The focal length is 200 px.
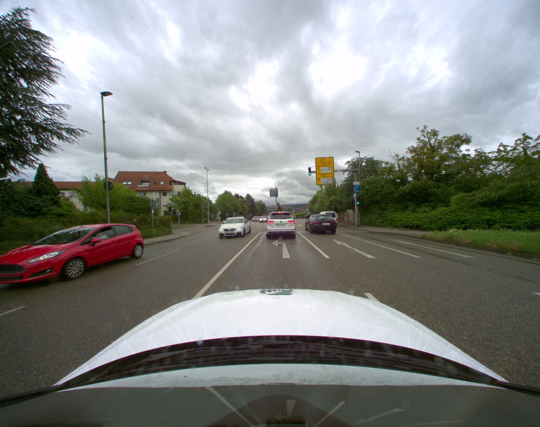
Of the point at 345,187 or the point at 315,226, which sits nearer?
the point at 315,226

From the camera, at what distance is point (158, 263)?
6.86 m

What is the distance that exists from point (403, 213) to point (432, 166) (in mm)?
4514

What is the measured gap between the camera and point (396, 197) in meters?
19.9

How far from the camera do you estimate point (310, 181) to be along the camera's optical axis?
866 inches

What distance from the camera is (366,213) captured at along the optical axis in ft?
74.5

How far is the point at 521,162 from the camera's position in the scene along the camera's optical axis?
45.9 ft

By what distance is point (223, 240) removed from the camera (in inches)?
500

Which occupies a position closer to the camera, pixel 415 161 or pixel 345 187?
pixel 415 161

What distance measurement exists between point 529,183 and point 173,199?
52899mm

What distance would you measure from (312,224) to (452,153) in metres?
14.7

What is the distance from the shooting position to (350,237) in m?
12.1

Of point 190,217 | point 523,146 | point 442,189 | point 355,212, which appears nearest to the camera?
point 523,146

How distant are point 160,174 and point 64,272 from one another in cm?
5935

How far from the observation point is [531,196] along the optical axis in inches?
434

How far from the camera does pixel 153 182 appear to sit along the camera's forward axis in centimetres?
5389

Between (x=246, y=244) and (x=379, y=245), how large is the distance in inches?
242

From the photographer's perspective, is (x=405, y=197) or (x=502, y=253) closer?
(x=502, y=253)

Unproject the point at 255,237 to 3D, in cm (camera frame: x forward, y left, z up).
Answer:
(1342, 121, -162)

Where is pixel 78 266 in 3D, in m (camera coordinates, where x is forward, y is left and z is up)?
(5.64, 5.45, -1.49)

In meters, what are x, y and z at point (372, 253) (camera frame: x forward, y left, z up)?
(7.40, -3.60, -1.50)

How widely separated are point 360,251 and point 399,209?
46.4 ft

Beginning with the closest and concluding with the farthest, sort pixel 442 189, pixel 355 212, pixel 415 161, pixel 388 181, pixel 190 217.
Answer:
pixel 442 189, pixel 415 161, pixel 388 181, pixel 355 212, pixel 190 217
